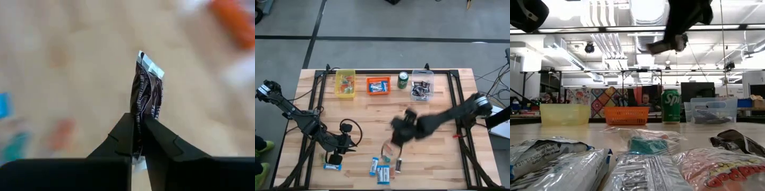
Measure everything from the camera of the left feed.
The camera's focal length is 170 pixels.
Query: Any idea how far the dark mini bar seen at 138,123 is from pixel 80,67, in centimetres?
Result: 19.8 cm
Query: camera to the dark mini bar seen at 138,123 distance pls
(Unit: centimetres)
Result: 10.1 cm
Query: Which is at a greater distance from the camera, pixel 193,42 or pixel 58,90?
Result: pixel 193,42
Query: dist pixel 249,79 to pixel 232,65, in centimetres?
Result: 4.0 cm
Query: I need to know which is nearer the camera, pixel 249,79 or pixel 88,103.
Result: pixel 88,103
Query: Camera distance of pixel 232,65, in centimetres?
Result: 31.2 cm
